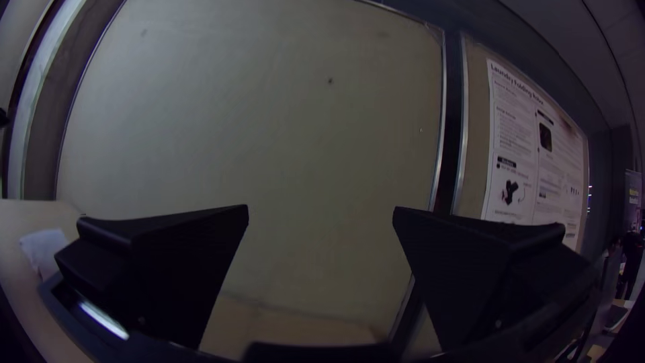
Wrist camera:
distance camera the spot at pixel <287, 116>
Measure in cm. 63.0 cm.
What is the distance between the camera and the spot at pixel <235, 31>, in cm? 66.3 cm.
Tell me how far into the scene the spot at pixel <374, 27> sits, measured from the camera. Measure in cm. 71.0 cm.
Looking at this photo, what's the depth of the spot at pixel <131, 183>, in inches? 21.8 in.
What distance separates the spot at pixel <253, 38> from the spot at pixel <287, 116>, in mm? 302 mm.
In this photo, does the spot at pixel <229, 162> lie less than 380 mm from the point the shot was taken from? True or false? False.
